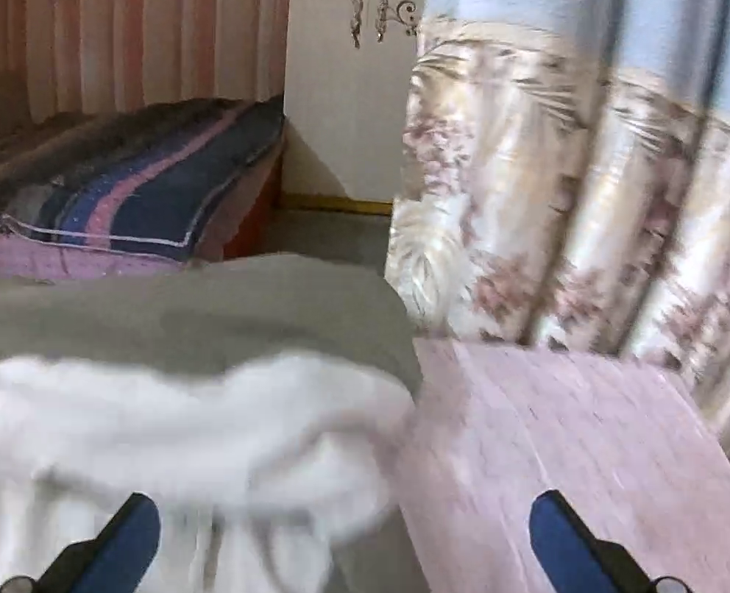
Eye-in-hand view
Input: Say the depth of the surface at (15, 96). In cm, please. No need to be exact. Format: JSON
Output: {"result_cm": 241}
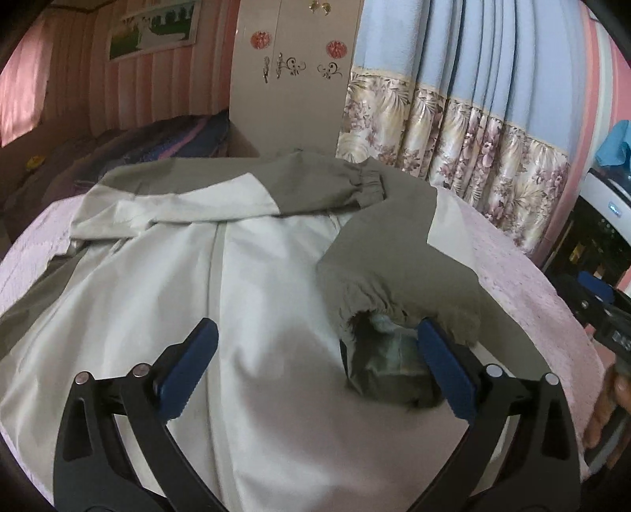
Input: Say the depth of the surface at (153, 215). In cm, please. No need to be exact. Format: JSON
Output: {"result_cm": 27}
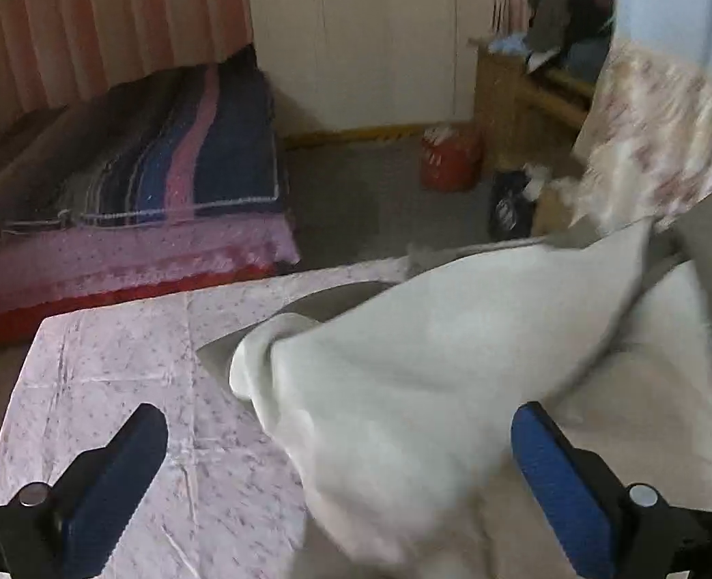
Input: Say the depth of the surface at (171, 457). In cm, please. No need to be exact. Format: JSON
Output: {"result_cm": 28}
